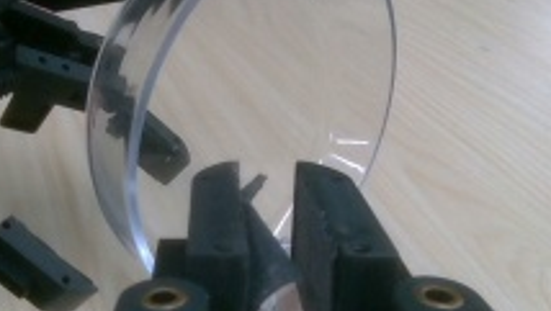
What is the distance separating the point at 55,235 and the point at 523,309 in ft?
0.750

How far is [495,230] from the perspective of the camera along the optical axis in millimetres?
308

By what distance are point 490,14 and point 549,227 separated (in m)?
0.250

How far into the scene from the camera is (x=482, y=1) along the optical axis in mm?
522

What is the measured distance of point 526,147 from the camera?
0.365 meters

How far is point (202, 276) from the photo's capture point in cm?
7.4

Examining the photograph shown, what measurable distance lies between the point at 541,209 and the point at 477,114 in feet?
0.286

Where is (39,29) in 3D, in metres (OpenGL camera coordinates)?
(-0.101, 0.054, -0.231)

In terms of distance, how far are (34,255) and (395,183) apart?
21.3 centimetres

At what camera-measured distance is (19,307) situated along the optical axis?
0.241 m

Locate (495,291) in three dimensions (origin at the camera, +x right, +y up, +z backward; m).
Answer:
(0.103, -0.065, -0.276)

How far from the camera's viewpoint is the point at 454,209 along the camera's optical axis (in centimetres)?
31.8

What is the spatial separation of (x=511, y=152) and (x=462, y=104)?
0.171ft

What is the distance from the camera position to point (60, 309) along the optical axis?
18.6 centimetres

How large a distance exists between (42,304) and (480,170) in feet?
0.854

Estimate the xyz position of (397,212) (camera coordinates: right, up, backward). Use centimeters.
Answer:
(6.6, -3.1, -31.3)

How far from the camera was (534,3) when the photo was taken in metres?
0.526

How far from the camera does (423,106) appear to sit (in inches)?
15.33
